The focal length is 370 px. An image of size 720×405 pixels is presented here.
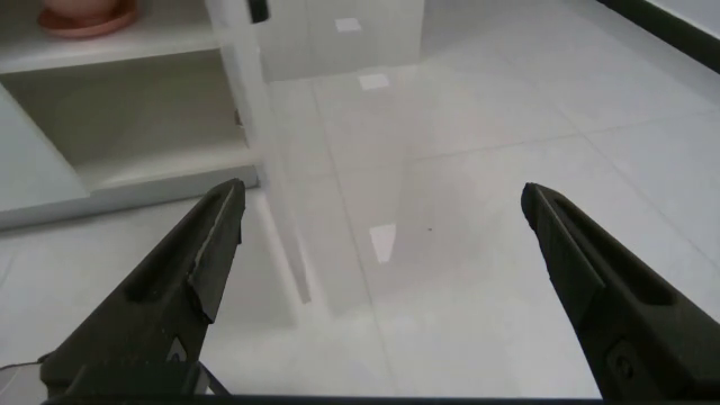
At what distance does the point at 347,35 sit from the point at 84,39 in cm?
70.9

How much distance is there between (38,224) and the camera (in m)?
0.869

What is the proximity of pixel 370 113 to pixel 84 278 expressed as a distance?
32.04 inches

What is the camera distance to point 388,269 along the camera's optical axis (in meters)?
0.774

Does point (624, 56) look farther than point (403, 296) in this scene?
Yes

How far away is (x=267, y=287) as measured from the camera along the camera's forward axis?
2.483 feet

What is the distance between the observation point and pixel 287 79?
1.202 metres

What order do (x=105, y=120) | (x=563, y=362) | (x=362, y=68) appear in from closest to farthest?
(x=563, y=362) < (x=105, y=120) < (x=362, y=68)

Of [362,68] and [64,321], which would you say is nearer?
[64,321]

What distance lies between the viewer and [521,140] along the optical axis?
1.010m

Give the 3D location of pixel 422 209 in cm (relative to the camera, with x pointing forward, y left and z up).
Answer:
(86.7, -15.0, -2.2)

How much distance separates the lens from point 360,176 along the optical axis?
93.4cm

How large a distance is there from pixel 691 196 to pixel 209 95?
122.6 cm

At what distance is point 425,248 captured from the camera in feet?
2.642

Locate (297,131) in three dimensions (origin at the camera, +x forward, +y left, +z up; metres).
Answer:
(1.043, 0.174, 0.197)

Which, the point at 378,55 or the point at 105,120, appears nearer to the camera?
the point at 105,120

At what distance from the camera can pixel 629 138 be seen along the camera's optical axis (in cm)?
100.8

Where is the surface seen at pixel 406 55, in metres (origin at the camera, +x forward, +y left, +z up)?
(1.265, -0.165, 0.500)

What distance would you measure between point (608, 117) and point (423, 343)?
0.884 metres

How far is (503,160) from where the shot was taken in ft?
3.166

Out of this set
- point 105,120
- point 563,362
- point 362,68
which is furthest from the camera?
point 362,68

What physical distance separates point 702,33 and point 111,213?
1.972 m

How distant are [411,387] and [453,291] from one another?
0.204m
